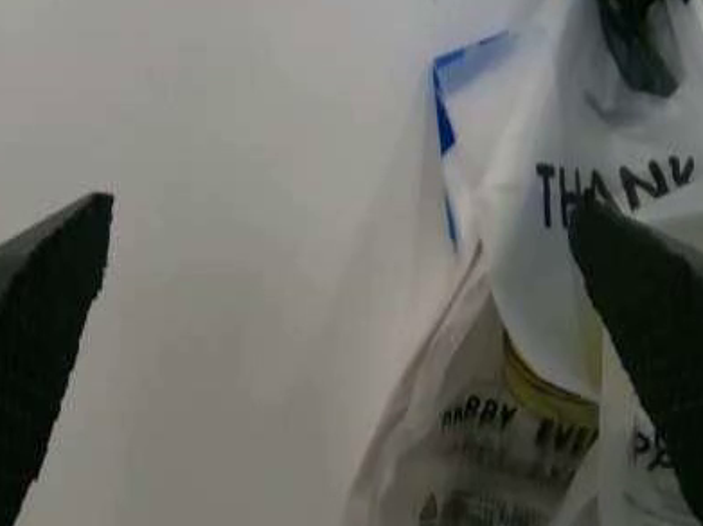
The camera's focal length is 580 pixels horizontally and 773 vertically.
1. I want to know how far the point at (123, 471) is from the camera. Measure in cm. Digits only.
44.8
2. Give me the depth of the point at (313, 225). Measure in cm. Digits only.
44.7
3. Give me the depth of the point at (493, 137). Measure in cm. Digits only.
38.1
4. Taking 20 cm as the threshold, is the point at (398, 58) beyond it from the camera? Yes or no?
Yes.
